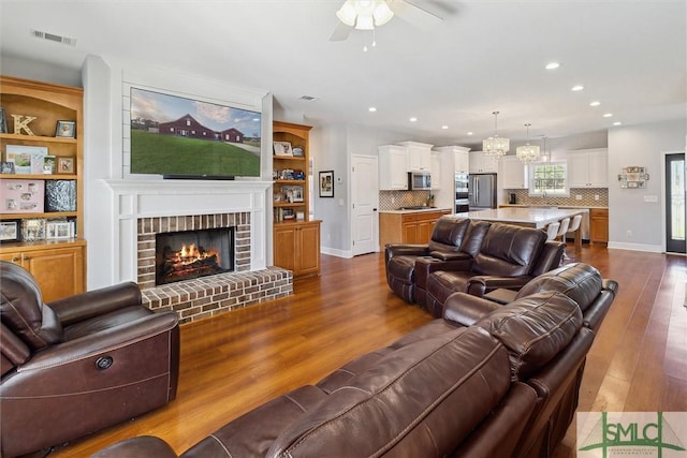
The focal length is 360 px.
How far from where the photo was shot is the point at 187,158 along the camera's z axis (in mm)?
4051

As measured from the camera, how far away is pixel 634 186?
7594 mm

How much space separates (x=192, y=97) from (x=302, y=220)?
7.72ft

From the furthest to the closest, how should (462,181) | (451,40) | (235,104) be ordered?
(462,181) → (235,104) → (451,40)

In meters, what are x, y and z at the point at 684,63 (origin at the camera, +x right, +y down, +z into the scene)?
(3.72, -1.80, 3.91)

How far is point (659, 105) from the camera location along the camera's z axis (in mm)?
5816

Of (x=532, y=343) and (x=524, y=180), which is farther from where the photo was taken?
(x=524, y=180)

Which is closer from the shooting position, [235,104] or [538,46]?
[538,46]

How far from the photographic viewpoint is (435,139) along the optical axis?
9.43 metres

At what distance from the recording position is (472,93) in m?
5.05

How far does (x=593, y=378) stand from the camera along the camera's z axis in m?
2.49

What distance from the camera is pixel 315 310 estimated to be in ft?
13.2

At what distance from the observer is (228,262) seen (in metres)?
4.63

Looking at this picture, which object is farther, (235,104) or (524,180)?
(524,180)

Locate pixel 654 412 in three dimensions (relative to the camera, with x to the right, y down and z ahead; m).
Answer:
(1.82, 1.08, 2.10)

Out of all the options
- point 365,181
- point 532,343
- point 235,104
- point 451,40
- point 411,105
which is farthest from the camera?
point 365,181

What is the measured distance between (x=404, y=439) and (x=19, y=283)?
6.56 feet

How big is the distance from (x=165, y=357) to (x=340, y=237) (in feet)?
17.6

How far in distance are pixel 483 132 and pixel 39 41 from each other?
7836mm

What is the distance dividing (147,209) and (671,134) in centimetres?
939

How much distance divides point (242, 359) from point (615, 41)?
14.3 feet

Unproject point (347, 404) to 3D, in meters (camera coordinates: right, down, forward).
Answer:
(0.01, 0.33, 0.68)

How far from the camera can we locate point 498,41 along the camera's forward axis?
332 cm
